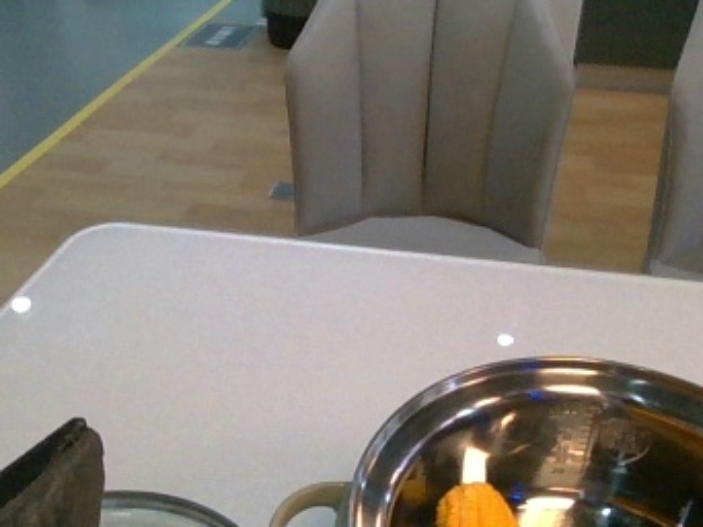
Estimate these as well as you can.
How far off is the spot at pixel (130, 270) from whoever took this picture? 81.9 centimeters
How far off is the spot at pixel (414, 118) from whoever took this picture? 145.8 centimeters
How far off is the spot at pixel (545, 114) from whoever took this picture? 132.2 centimeters
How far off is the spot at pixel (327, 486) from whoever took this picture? 38.8 centimeters
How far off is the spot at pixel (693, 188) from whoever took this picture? 135.3 centimeters
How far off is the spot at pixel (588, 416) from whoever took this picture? 43.8 centimeters
